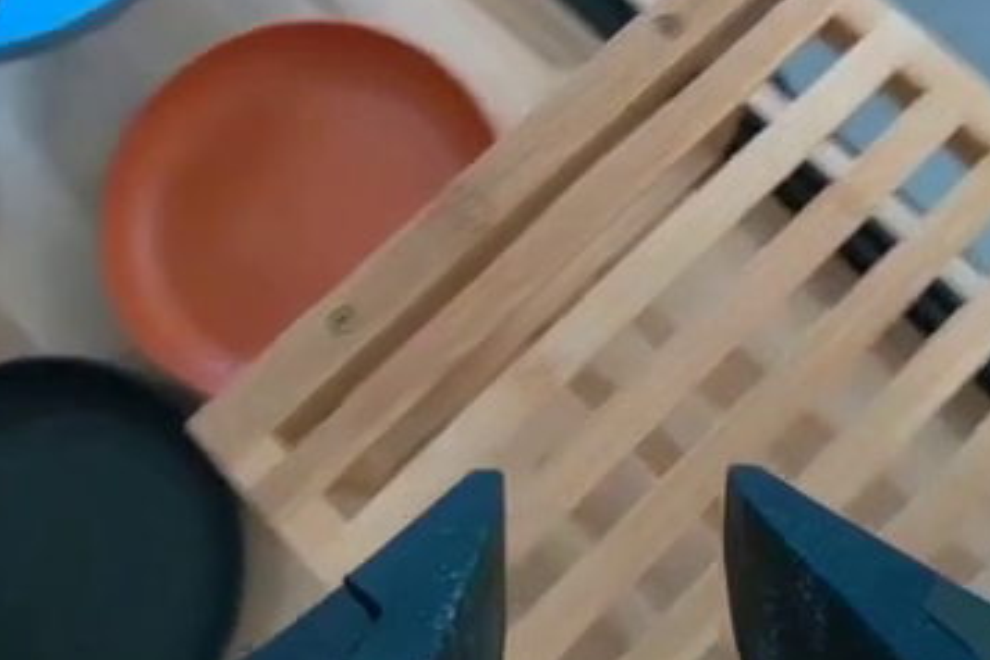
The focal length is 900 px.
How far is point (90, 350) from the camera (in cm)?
45.0
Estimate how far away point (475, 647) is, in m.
0.075
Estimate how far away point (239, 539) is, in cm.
41.1
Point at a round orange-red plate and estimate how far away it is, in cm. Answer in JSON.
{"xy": [311, 128], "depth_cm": 46.3}
